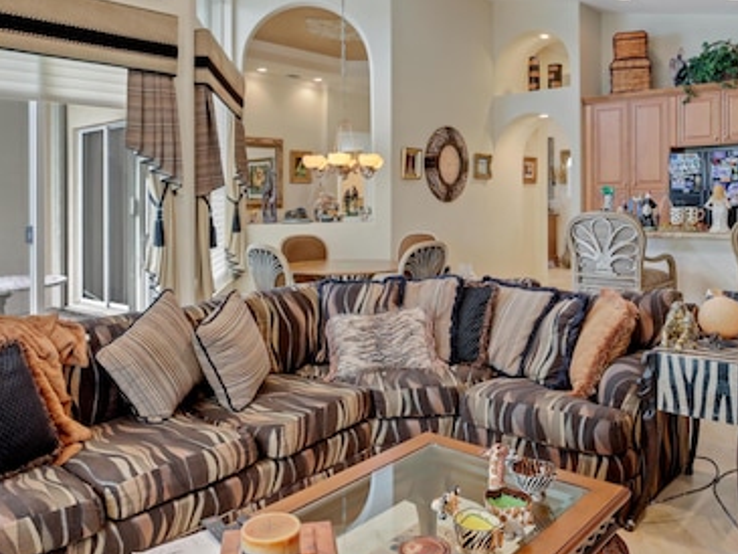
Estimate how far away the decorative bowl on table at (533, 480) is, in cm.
191.3
